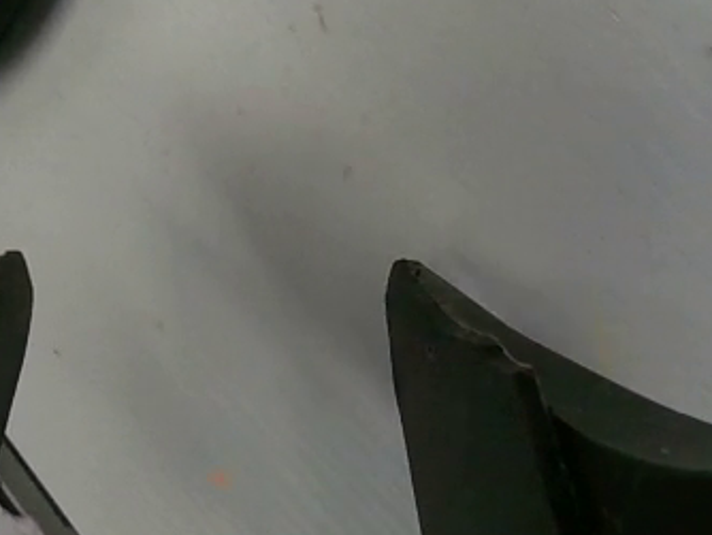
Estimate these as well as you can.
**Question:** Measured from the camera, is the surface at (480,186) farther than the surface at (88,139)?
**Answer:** No

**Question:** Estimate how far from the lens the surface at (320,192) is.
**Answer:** Approx. 18.2 cm

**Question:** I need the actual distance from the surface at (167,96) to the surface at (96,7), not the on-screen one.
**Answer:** Approx. 3.1 cm

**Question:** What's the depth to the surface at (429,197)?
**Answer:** Approx. 17.2 cm

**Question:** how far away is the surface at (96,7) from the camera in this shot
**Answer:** Approx. 19.7 cm

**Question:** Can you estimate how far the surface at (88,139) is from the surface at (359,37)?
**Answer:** Approx. 7.9 cm

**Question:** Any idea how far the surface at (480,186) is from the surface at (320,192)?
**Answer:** Approx. 3.5 cm

